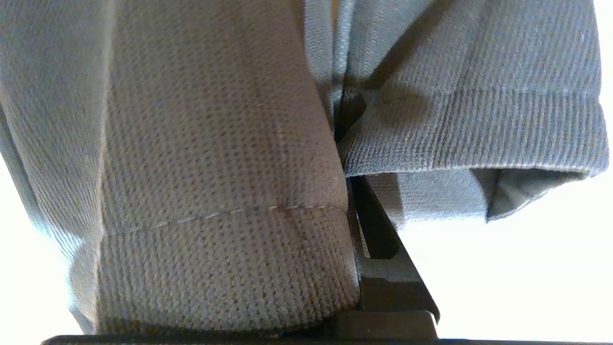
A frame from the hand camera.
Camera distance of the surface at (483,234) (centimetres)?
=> The surface at (483,234) appears at a camera distance of 17.6 centimetres.
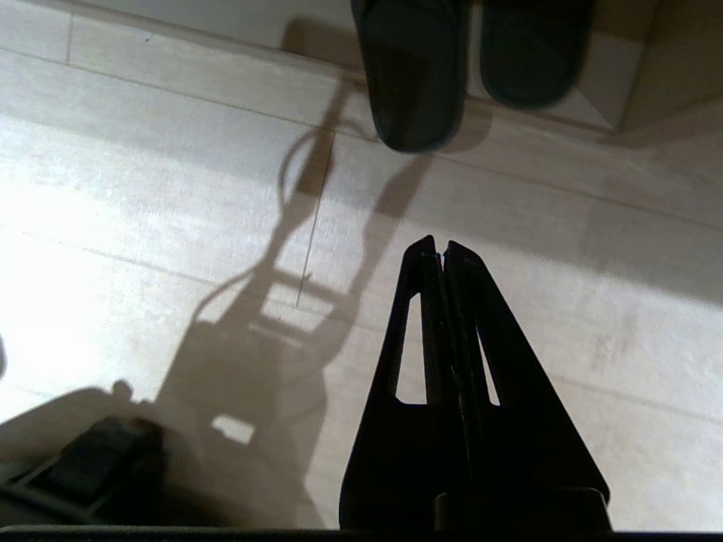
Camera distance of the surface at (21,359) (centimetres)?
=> The surface at (21,359) appears at a camera distance of 64.6 centimetres.
